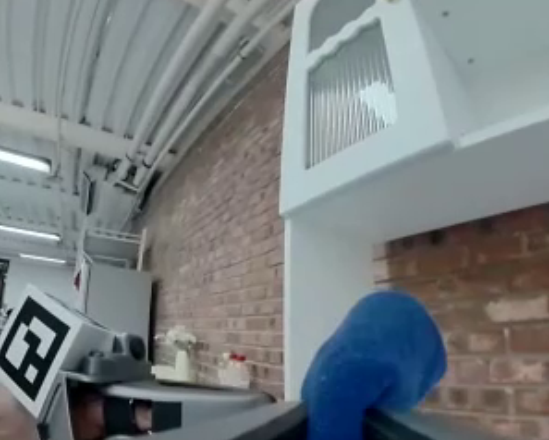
From the lens, the point at (503, 389) is about 34 centimeters away.
From the viewpoint of this photo, the blue cloth at pixel (346, 437) is 8 centimeters away.
The camera sees the point at (483, 361) at a depth of 39 centimeters.
The distance of the point at (546, 200) from the blue cloth at pixel (346, 437) is about 50 centimeters.
The camera sees the point at (337, 172) at a depth of 39 centimeters.
The distance separating the point at (503, 389) and the point at (337, 172) is roughly 50 centimeters.
Relative to the camera, the point at (91, 330) sits at a depth of 18 centimeters.
